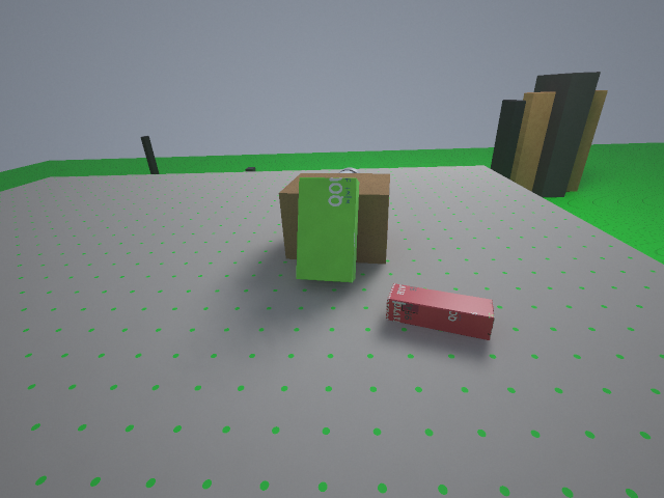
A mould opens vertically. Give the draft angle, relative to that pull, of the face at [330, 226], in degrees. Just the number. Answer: 23
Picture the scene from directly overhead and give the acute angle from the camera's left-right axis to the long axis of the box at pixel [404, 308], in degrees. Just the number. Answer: 21
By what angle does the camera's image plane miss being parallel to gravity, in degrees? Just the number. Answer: 26
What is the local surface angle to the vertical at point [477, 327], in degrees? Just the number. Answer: 0
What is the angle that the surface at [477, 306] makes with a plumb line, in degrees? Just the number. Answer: 90
